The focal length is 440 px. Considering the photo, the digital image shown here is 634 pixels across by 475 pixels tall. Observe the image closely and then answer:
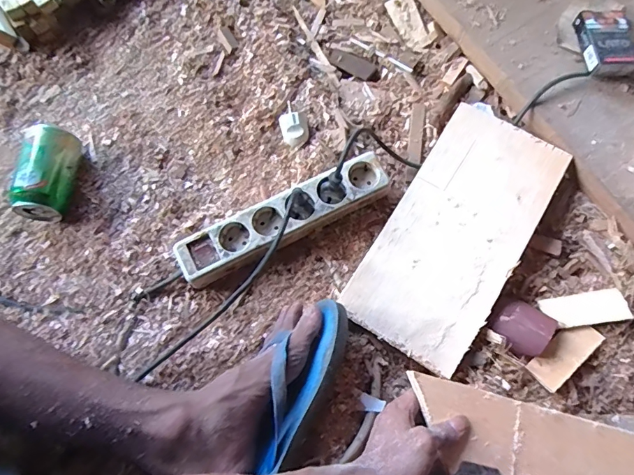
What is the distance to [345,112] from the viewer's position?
24.40 inches

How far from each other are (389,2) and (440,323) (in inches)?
18.90

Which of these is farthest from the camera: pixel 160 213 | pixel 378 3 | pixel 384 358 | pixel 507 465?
pixel 378 3

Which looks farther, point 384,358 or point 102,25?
point 102,25

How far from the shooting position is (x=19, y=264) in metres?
0.57

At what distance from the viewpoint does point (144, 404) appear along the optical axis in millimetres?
430

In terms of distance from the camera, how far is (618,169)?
0.54 m

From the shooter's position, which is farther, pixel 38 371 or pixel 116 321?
pixel 116 321

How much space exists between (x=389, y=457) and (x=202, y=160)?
0.45 m

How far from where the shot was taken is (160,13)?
2.238 feet

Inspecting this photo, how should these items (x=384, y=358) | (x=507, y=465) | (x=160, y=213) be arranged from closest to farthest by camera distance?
(x=507, y=465)
(x=384, y=358)
(x=160, y=213)

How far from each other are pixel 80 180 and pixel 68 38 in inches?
9.62

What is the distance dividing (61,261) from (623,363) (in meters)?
0.71

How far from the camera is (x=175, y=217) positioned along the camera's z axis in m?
0.58

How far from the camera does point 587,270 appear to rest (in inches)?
21.62

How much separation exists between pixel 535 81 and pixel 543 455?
0.45m

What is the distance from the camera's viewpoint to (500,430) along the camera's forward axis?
42.3 centimetres

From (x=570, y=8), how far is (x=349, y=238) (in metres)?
0.45

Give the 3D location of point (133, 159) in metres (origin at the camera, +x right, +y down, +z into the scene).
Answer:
(-0.256, -0.109, 0.614)

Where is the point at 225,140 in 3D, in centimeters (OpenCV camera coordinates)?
(-12.7, -13.6, 61.3)

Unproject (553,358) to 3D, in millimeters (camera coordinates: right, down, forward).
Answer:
(276, 142, 505)

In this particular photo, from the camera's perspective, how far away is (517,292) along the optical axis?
54.1 centimetres
